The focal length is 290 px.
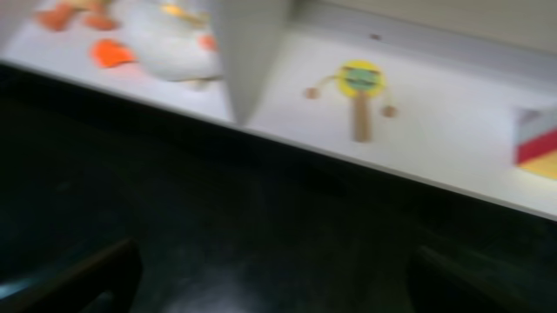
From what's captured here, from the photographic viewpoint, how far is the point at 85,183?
35.3 centimetres

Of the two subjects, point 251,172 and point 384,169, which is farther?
point 251,172

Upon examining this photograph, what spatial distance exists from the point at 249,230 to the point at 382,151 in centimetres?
17.3

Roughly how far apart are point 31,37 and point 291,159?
1.051 ft

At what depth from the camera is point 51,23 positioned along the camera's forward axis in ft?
1.026

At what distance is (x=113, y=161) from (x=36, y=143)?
110 millimetres

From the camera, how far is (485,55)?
12.68 inches

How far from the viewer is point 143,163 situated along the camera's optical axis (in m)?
0.357

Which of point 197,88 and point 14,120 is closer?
point 197,88

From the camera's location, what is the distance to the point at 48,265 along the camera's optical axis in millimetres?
324

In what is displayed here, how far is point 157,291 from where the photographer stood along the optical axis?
31.5cm

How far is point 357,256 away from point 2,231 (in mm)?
421

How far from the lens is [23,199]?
13.70 inches

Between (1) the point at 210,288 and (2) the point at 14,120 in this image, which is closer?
(1) the point at 210,288

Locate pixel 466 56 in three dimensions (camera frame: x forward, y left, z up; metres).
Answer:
(0.321, -0.214, 0.117)

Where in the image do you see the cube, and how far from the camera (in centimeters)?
(535,149), 27.2 centimeters

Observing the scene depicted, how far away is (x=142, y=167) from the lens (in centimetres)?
35.6

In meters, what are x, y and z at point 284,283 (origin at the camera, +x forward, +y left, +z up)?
(0.318, -0.006, -0.140)

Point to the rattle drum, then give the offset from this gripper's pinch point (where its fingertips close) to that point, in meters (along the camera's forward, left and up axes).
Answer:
[360,87], offset (0.210, -0.088, 0.107)
